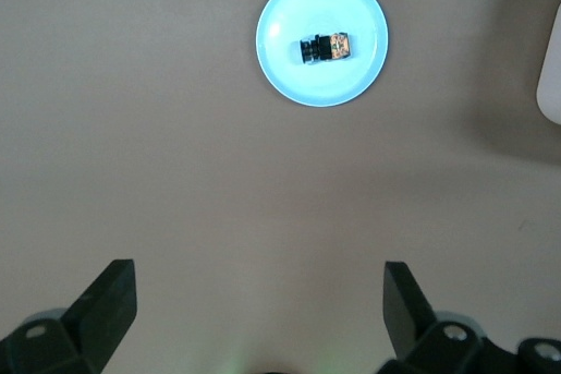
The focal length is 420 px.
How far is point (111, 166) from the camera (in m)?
0.664
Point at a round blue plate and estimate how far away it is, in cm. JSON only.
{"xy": [322, 4], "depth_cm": 59.7}
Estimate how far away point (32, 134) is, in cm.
66.4
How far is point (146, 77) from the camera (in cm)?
63.8
